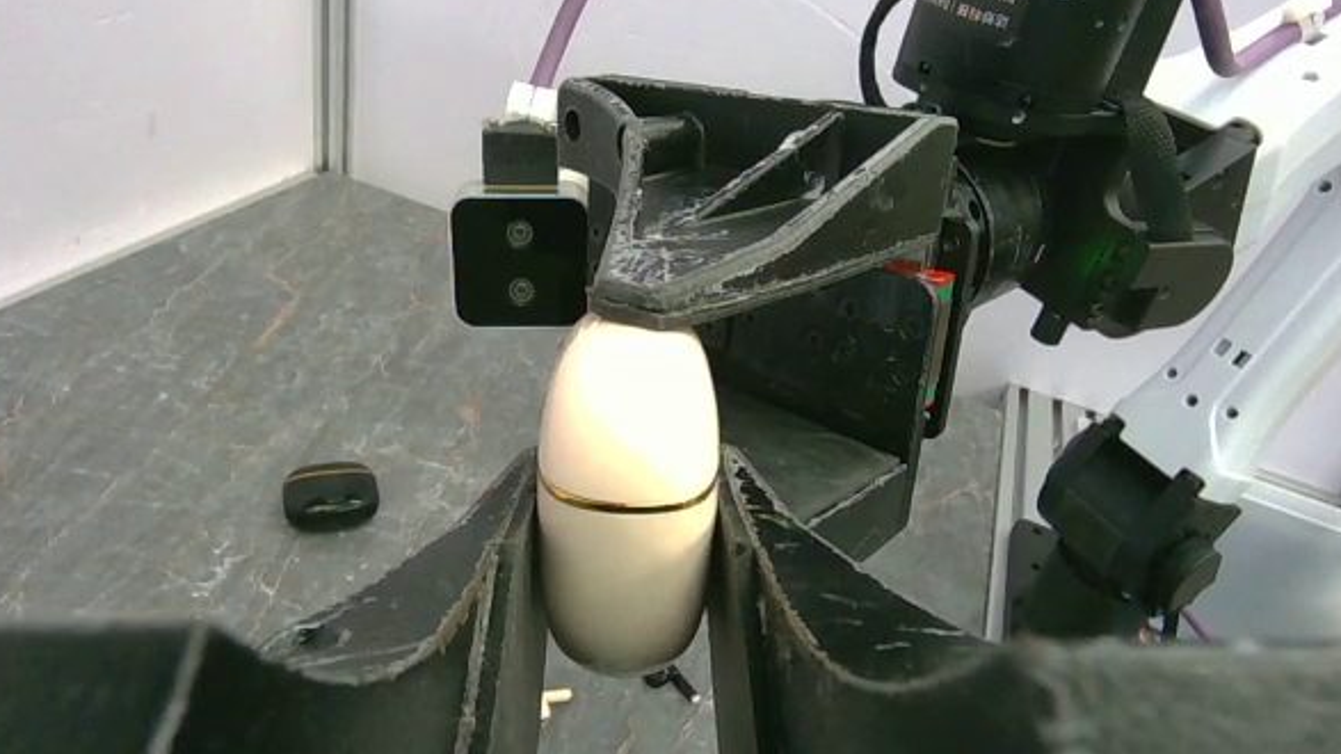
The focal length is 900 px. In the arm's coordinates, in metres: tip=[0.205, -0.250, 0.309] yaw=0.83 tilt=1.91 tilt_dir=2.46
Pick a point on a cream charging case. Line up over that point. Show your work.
Cream charging case: at (629, 492)
Spot straight below the gripper: (631, 469)
Error right in the image ~ -0.002 m
Error up in the image ~ -0.029 m
Image right, in the arm's axes = (cos(yaw), sin(yaw)) = (cos(0.83), sin(0.83)) = (0.675, 0.738)
Image up, in the arm's axes = (-sin(yaw), cos(yaw)) = (-0.738, 0.675)
Move = error right * image right + error up * image up = -0.002 * (0.675, 0.738) + (-0.029) * (-0.738, 0.675) = (0.020, -0.021) m
New position = tip + move = (0.205, -0.250) + (0.020, -0.021) = (0.225, -0.271) m
Distance to move = sqrt(0.020**2 + (-0.021)**2) = 0.029 m
Lined up before the move (within 0.02 m)? 0.029 >= 0.02, so no
